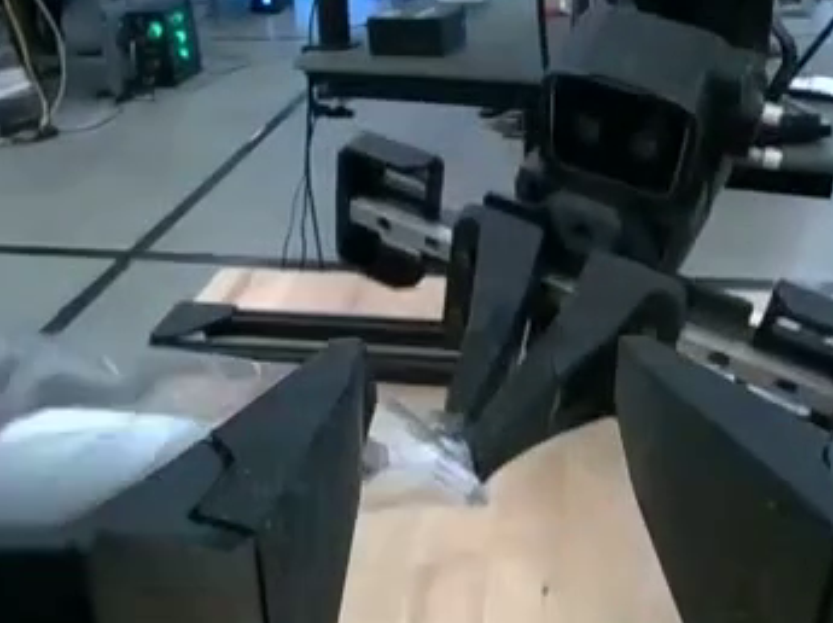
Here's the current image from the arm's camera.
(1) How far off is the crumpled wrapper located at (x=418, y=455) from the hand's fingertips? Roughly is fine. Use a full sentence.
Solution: The distance from the fingertips to the crumpled wrapper located at (x=418, y=455) is 3 in.
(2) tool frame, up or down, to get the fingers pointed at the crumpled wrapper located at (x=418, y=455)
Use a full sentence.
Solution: For pointing at the crumpled wrapper located at (x=418, y=455), the required vertical shift in the gripper's frame is down.
